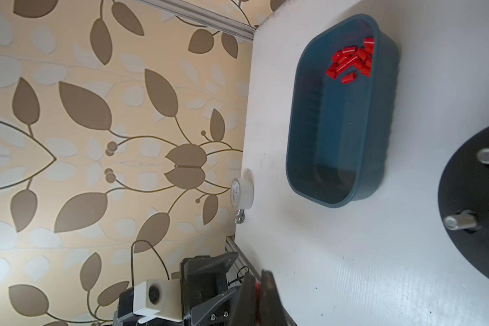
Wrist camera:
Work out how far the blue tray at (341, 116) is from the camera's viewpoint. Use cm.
38.0 centimetres
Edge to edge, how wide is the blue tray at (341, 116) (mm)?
164 millimetres
